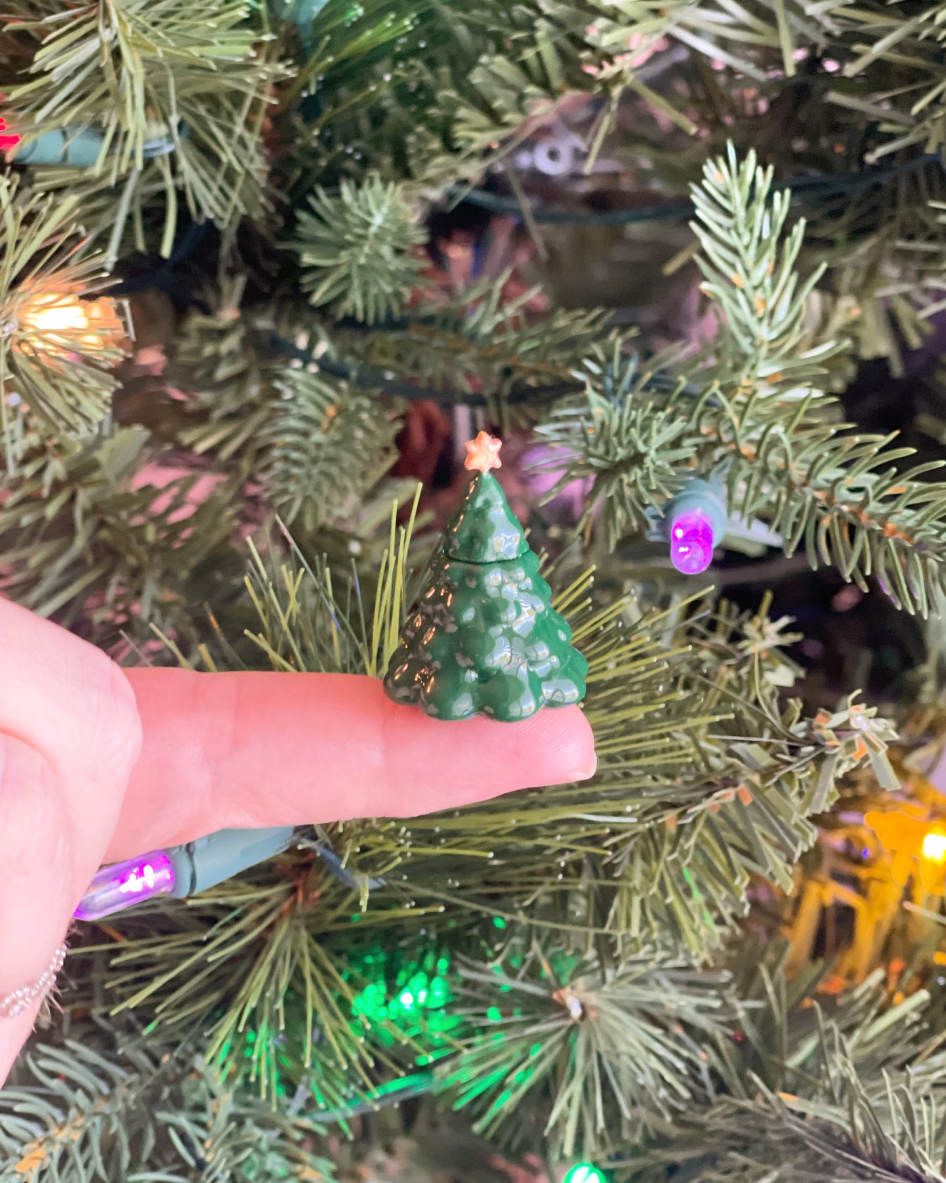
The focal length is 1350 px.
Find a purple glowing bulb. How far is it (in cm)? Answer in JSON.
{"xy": [127, 885], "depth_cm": 14.3}
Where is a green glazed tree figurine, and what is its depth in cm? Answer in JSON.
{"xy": [486, 618], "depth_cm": 13.3}
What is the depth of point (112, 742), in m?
0.127
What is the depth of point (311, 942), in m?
0.166
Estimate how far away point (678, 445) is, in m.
0.165
